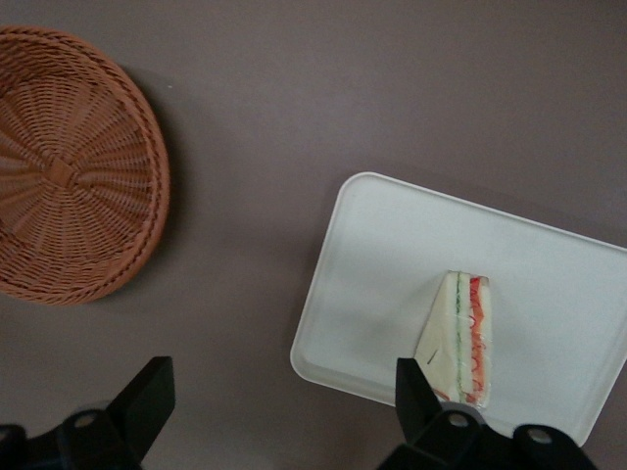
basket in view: yes
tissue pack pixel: not in frame
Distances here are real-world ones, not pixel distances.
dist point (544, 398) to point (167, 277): 0.492 meters
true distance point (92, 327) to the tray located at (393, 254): 0.396 meters
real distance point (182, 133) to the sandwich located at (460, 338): 0.384 meters
